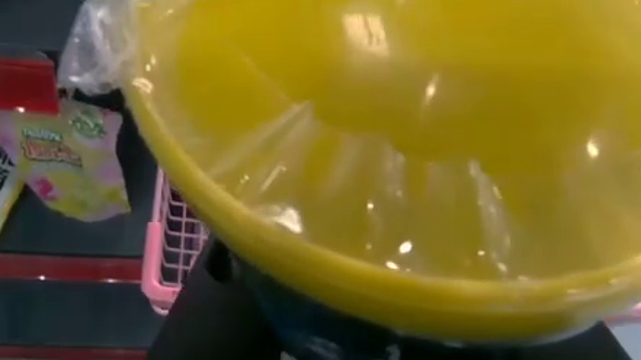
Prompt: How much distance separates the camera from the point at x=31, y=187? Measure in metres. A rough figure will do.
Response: 0.65 m

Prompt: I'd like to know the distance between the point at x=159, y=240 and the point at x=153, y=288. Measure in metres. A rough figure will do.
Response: 0.05 m

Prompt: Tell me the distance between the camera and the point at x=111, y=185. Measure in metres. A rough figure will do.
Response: 0.64 m

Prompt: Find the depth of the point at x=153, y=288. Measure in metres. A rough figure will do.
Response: 0.46 m

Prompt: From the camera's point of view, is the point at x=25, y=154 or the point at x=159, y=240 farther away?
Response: The point at x=25, y=154

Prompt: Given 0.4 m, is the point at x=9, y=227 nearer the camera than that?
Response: No

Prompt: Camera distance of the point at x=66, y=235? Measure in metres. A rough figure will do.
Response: 0.69 m

